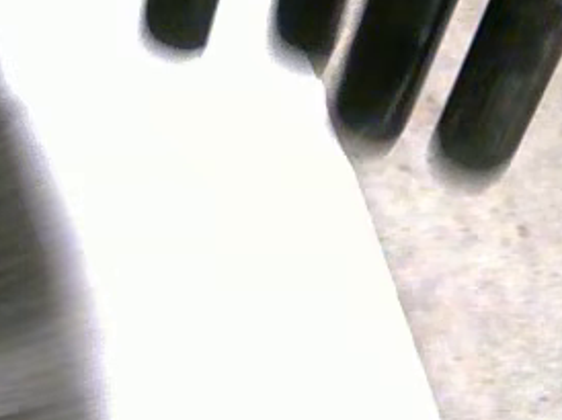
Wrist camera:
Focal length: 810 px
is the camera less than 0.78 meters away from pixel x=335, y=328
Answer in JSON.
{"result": true}
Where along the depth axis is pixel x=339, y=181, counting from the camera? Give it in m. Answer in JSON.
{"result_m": 0.481}
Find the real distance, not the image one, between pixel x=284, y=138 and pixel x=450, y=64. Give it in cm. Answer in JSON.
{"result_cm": 13.6}
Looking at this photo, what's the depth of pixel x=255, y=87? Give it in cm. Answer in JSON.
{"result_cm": 42.8}
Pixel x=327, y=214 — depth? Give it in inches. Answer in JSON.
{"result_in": 17.8}
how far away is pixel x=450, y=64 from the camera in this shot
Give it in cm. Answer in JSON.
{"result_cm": 50.9}
